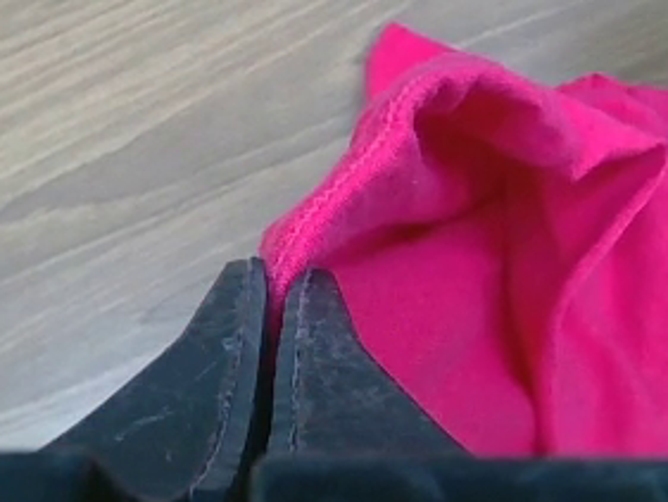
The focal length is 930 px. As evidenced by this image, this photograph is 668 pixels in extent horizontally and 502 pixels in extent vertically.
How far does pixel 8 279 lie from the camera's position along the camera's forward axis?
426 millimetres

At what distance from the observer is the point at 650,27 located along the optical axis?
0.443m

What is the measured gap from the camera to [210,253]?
0.427 meters

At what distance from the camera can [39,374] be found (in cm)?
41.8

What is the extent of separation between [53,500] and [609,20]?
0.449m

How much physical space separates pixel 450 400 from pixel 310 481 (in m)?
0.222

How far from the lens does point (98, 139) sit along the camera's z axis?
437mm

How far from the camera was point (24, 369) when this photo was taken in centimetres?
41.9

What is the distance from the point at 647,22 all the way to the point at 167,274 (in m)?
0.258

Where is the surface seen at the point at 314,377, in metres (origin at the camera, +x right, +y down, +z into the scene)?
(-0.002, 0.013, 0.097)

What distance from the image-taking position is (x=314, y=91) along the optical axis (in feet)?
1.443

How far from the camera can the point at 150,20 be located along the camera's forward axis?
447 mm

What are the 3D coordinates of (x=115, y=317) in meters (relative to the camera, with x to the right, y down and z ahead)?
(-0.099, 0.030, 0.422)

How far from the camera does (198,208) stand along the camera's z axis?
1.413 ft

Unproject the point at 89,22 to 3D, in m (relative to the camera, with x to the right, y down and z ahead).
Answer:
(-0.120, -0.112, 0.448)
